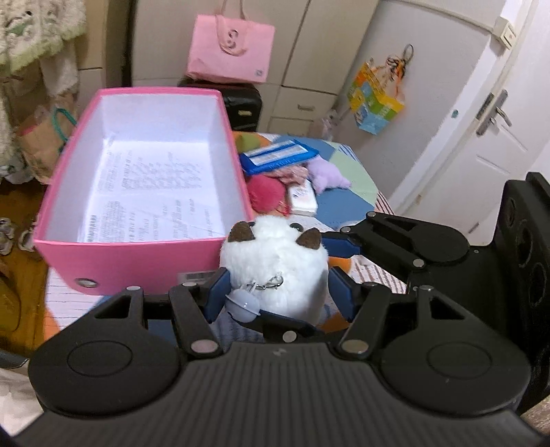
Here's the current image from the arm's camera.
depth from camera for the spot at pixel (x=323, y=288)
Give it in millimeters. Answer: 150 mm
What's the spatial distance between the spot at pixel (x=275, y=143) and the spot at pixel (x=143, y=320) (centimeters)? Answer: 48.3 cm
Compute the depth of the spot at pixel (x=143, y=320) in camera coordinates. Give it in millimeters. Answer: 69 mm
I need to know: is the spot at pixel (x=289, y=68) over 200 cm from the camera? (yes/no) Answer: No
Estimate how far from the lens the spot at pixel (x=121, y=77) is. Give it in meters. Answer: 1.019 m
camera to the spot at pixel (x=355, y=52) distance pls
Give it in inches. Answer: 42.7 in
